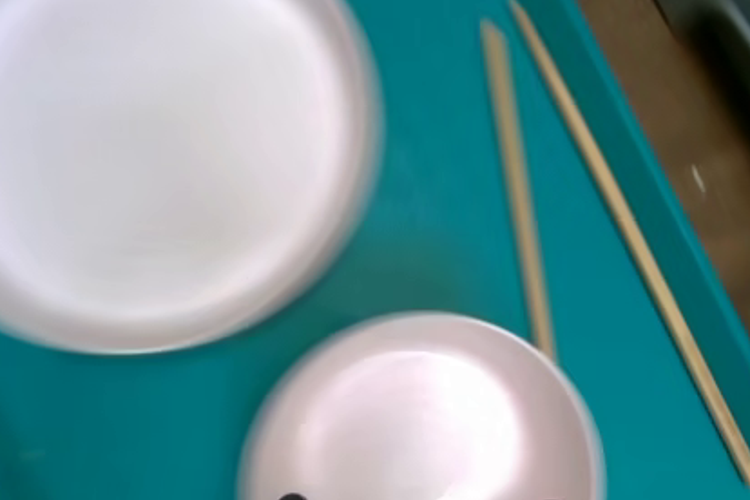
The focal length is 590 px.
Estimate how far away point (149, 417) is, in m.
0.239
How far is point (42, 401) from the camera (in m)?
0.235
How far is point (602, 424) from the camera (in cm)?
25.6
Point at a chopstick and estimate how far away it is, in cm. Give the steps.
Location: (497, 55)
Endpoints: (491, 25), (547, 355)
Apparent size = √((547 − 491)² + (355 − 25)²) = 335 px
Real size ≈ 15.0 cm
Distance = focal length × real size ÷ apparent size = 590 × 15.0 ÷ 335 = 26.4 cm
